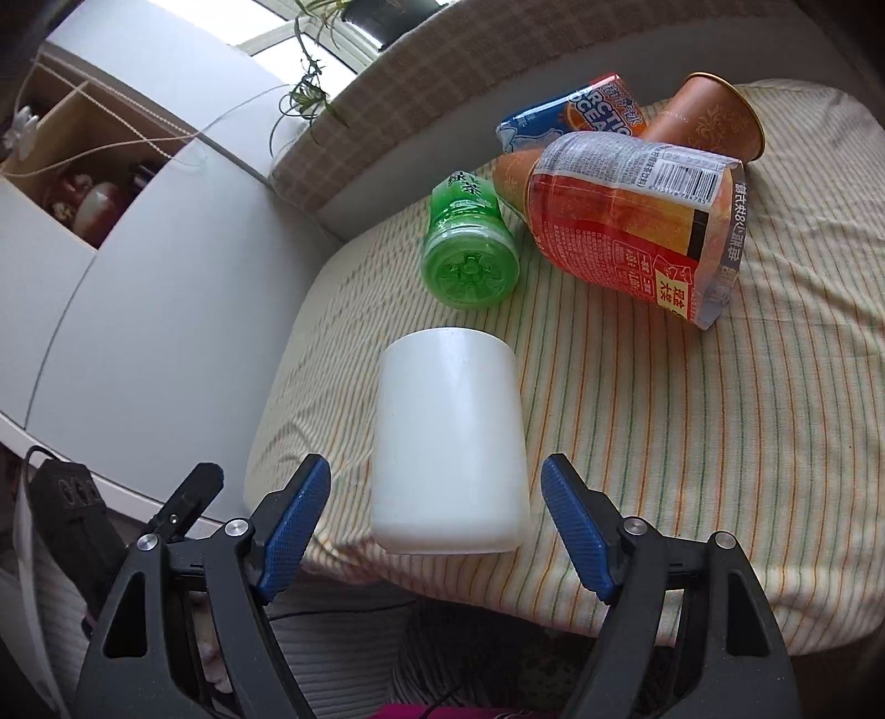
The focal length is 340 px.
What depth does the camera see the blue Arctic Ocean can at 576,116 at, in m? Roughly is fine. 0.19 m
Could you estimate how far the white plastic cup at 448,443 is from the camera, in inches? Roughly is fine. 5 in
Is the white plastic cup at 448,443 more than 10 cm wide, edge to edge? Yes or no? no
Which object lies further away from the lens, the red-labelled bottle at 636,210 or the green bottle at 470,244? the green bottle
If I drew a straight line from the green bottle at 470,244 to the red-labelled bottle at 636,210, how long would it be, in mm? 109 mm
